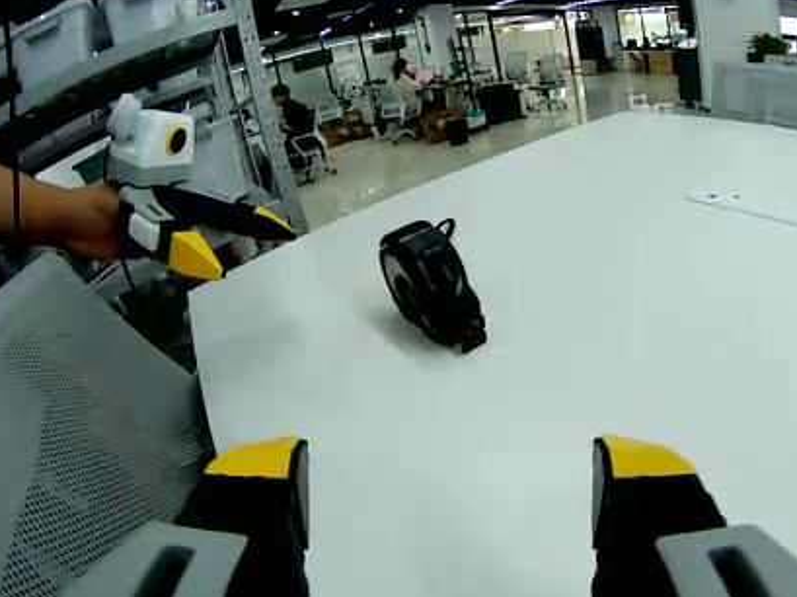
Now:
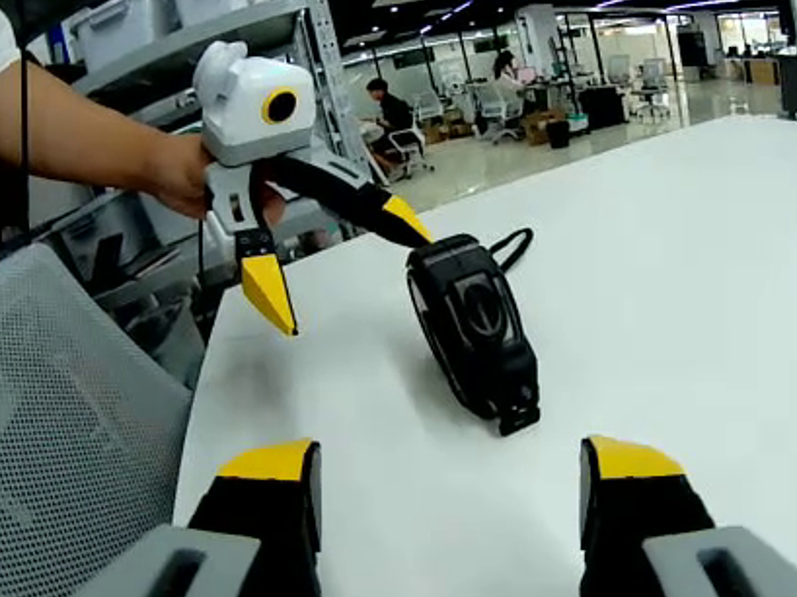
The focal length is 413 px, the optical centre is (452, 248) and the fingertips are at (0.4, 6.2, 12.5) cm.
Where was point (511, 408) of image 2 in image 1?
[467, 333]
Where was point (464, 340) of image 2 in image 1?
[433, 288]
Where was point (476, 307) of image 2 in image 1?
[440, 266]
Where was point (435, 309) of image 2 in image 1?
[409, 271]
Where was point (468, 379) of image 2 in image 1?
[437, 315]
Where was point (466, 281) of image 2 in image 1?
[431, 250]
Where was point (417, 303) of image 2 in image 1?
[390, 272]
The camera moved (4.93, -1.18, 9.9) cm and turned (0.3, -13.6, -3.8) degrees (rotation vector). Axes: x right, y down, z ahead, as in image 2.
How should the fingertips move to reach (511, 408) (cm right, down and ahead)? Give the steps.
In image 1: (467, 333)
Lens distortion: too large to triangulate
Depth by eye: about 19.5 cm
Right of the camera: about 3.0 cm
Down from the camera: about 8.0 cm
Offset = (right, down, depth) - fingertips = (3.0, 8.0, 19.5) - (0.4, 6.2, 12.5) = (2.6, 1.8, 7.0) cm
If I closed now, would that point be between the fingertips? no
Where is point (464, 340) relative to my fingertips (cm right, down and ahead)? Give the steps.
In image 1: (433, 288)
Lens distortion: small
Corrected for the turn = (433, 288) rotated by (-0.3, 13.6, 3.8) degrees = (529, 293)
Shift in x = 529 - 464 = 65 px
Pixels from centre = 529 - 452 = 77 px
Depth = (focal length * move right - pixels from centre * move ahead) / shift = (413 * 4.93 - 77 * 9.9) / 65 = (2036.09 - 762.3) / 65 = 1273.79 / 65 = 19.6 cm
Right of the camera = (x - centre x) * depth / focal length = (464 - 452) * 19.6 / 413 = 0.6 cm
Down from the camera = (y - centre y) * depth / focal length = (340 - 248) * 19.6 / 413 = 4.4 cm
Offset = (right, down, depth) - fingertips = (0.6, 4.4, 19.6) - (0.4, 6.2, 12.5) = (0.2, -1.8, 7.1) cm
If I closed now, would that point be between the fingertips? no
